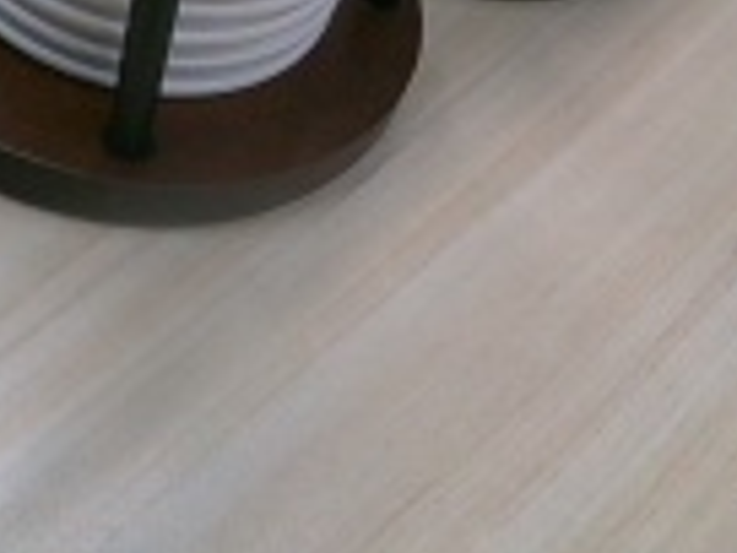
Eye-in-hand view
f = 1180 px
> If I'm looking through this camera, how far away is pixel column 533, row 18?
I'd say 25.1 centimeters.
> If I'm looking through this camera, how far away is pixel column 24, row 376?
I'd say 16.5 centimeters.
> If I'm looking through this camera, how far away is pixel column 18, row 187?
I'd say 17.8 centimeters.
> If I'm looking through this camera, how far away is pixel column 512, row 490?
I'd say 18.3 centimeters.
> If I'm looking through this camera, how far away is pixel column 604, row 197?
I'd say 22.7 centimeters.
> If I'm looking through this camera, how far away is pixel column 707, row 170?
I'd say 24.2 centimeters.
